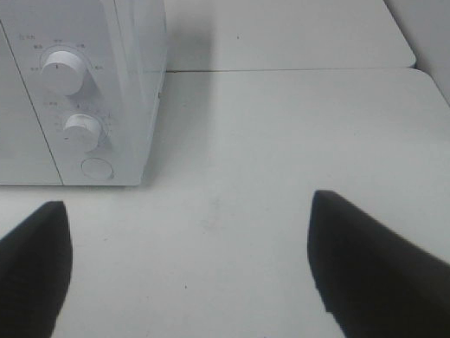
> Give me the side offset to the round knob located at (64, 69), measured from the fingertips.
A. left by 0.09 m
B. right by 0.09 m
A
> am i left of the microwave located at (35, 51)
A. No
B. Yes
A
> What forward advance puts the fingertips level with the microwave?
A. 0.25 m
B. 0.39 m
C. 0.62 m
A
